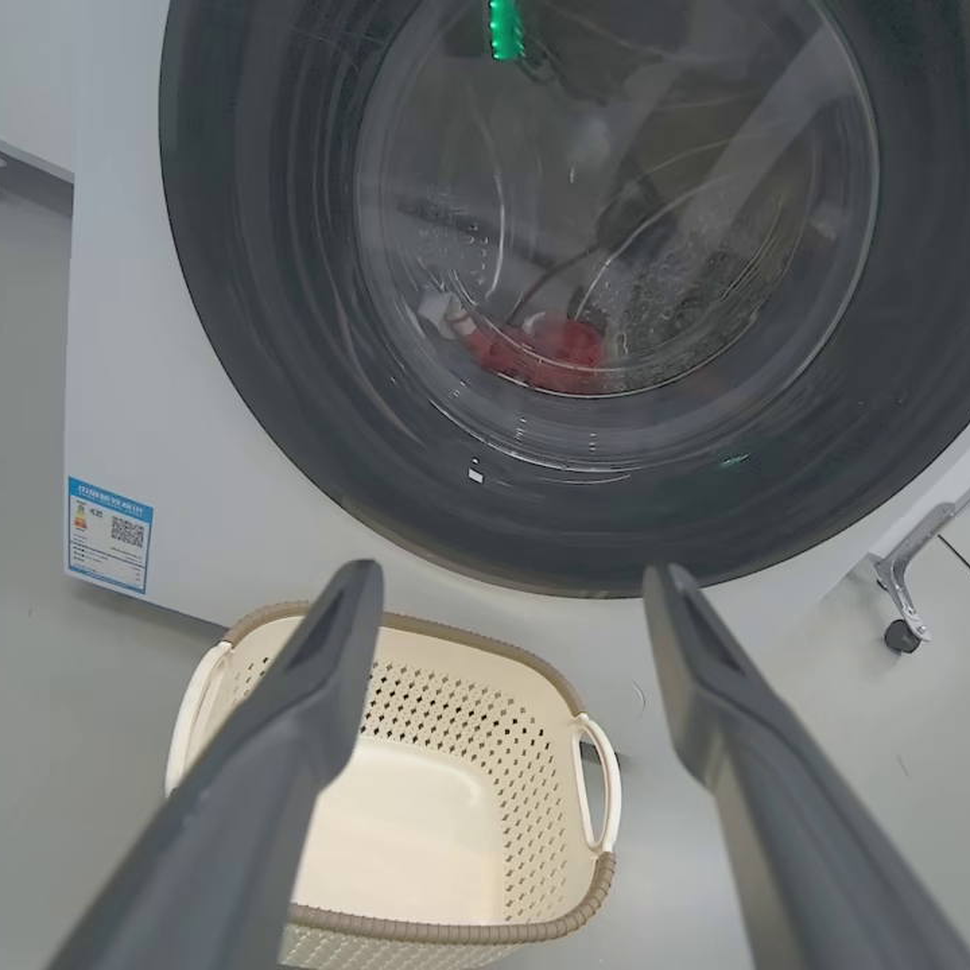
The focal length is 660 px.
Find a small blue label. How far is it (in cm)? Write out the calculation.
Position in the image: (108, 516)
Opposite edges: (67, 531), (149, 539)
Span in the image = √((149 - 67)² + (539 - 531)²) = 82 px
Real span ≈ 6.5 cm
Depth = focal length × real span / span in the image = 660 × 6.5 / 82 = 52.3 cm
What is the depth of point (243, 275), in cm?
35.1
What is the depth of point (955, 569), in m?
1.54
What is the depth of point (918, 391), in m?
0.37
